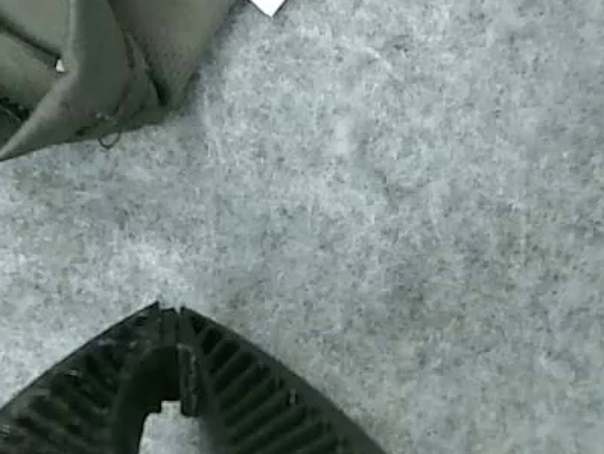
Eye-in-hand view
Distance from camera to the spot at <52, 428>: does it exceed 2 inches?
yes

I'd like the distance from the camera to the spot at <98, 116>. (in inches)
4.7 inches

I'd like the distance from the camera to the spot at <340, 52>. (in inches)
5.5 inches

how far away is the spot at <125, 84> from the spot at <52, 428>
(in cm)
6.1 centimeters

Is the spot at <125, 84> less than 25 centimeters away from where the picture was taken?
yes

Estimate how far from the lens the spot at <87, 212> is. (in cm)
13.5 centimeters

